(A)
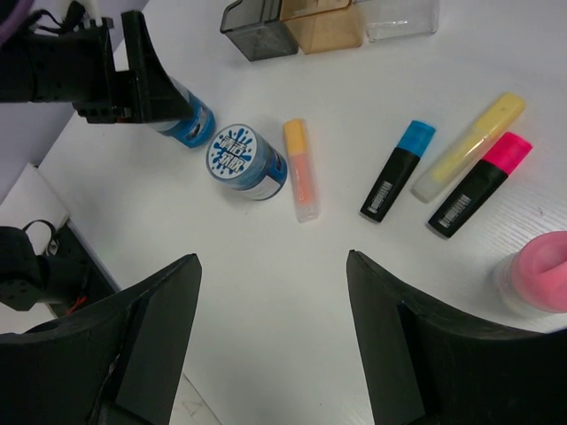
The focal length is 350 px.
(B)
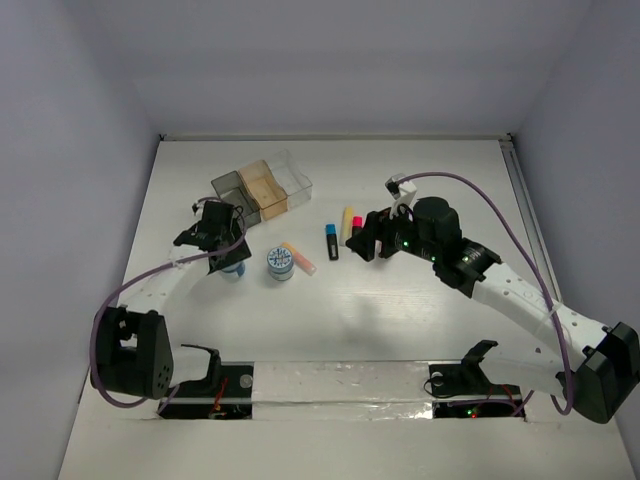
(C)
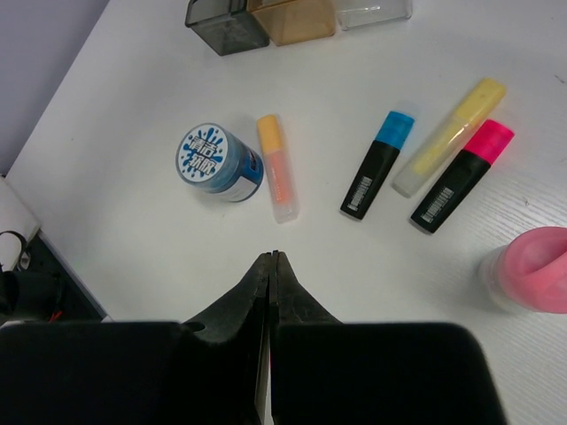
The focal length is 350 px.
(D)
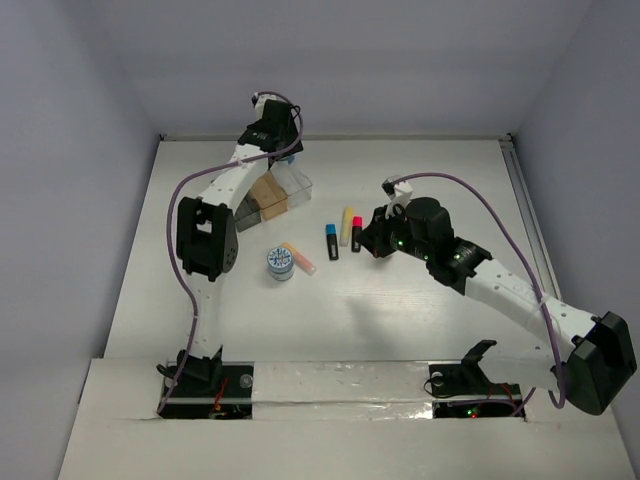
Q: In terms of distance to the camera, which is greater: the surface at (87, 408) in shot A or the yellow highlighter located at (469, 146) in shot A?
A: The yellow highlighter located at (469, 146) in shot A is further.
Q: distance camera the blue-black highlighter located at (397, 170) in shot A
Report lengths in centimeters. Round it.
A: Approximately 33 cm.
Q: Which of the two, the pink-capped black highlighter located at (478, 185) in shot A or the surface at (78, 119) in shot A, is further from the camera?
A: It would be the surface at (78, 119) in shot A.
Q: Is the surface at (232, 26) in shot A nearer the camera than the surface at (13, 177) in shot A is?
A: Yep
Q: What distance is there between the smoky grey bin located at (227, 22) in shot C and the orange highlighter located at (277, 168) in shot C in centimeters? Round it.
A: They're about 17 cm apart.
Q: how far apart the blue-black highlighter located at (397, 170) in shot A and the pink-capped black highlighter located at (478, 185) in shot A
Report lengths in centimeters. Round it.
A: Best guess: 7 cm.
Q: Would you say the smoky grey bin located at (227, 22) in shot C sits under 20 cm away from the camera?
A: Nope
